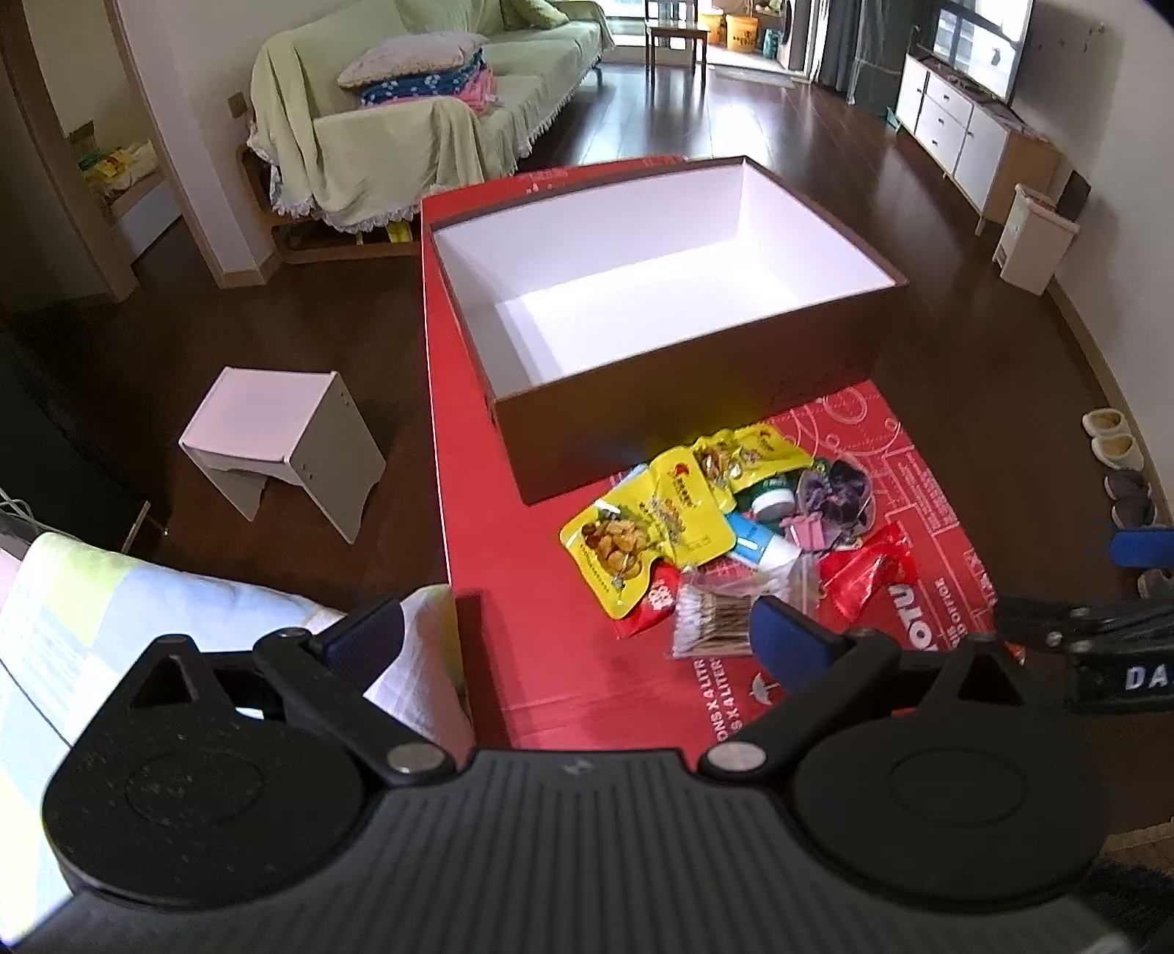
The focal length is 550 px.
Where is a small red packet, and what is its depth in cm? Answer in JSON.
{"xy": [658, 604], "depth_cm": 34.4}
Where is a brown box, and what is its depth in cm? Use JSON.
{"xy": [637, 312], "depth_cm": 52.3}
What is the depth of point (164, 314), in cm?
174.7
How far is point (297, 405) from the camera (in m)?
0.937
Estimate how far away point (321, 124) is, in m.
1.305
